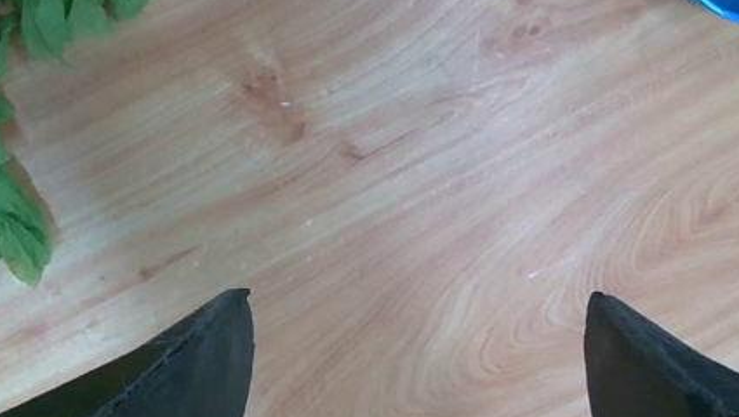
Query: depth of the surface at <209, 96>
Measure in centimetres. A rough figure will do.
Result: 24 centimetres
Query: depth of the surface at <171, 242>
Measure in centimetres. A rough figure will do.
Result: 24 centimetres
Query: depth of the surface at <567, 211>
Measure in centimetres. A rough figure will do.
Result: 27 centimetres
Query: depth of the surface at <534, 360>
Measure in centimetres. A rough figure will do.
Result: 28 centimetres
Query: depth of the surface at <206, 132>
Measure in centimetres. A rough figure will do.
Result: 24 centimetres
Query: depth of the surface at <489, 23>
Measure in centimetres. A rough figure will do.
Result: 25 centimetres
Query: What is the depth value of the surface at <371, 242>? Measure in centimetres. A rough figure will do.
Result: 26 centimetres
